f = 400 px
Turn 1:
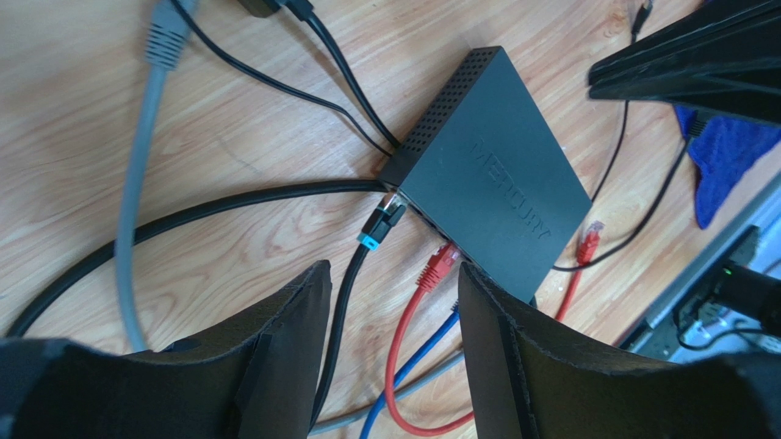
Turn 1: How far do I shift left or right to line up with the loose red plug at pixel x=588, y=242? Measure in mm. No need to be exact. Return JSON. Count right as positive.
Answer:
{"right_mm": 171}
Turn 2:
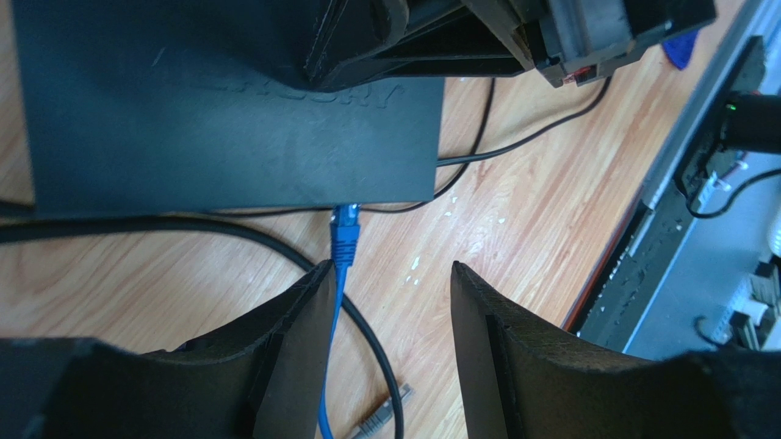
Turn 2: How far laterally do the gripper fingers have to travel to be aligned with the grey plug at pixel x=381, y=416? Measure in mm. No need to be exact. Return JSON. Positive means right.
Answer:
{"right_mm": -9}
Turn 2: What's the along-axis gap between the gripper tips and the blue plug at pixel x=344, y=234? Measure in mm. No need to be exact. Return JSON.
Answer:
{"value_mm": 38}
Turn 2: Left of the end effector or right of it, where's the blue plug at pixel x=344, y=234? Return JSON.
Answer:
{"value": "left"}
